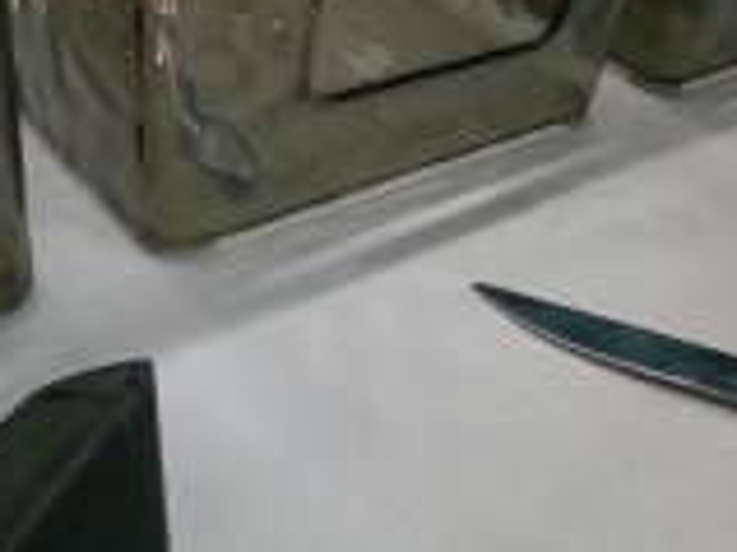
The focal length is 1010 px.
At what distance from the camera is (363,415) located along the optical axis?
0.200 m

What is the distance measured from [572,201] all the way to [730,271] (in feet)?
0.149

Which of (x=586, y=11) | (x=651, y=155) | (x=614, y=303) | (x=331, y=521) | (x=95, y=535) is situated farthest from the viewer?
(x=651, y=155)

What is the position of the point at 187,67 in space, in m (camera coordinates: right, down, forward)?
(-0.034, -0.040, 0.199)

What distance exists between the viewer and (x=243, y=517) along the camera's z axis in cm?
17.7

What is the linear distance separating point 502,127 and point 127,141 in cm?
10.8

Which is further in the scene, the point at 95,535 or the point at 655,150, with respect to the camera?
the point at 655,150

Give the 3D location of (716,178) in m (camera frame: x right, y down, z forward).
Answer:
(0.103, -0.029, 0.292)

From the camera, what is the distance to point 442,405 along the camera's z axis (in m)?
0.205

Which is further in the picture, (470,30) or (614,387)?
(470,30)

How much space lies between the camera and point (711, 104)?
0.329 metres

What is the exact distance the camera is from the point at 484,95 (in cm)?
26.3

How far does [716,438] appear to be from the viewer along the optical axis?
208 millimetres

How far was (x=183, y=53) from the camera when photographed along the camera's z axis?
0.647ft

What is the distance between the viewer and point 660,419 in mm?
210

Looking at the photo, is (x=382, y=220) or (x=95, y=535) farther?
(x=382, y=220)

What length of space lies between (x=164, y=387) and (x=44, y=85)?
86 millimetres

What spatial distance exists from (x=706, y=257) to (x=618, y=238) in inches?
0.95

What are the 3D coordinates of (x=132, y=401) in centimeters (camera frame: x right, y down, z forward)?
(-2.1, 1.1, 8.9)

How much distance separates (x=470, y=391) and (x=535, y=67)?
0.105 m

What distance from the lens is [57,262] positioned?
0.224 meters

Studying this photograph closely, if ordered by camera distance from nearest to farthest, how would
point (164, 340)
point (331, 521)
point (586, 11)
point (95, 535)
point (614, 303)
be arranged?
point (95, 535) → point (331, 521) → point (164, 340) → point (614, 303) → point (586, 11)

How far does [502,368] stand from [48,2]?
0.124m
